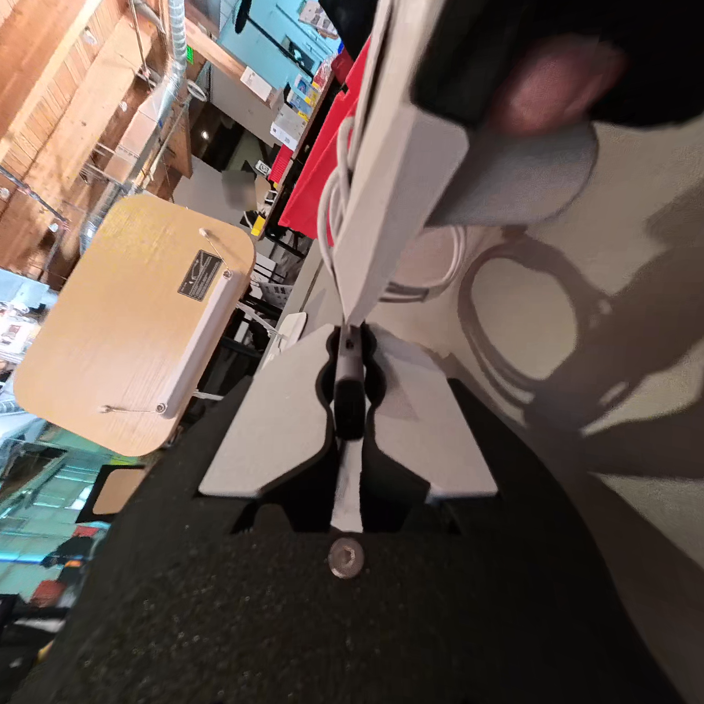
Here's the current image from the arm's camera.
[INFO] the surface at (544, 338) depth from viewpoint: 132 mm.
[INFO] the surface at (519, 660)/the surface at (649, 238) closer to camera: The surface at (519, 660).
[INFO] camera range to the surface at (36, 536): 4928 mm.
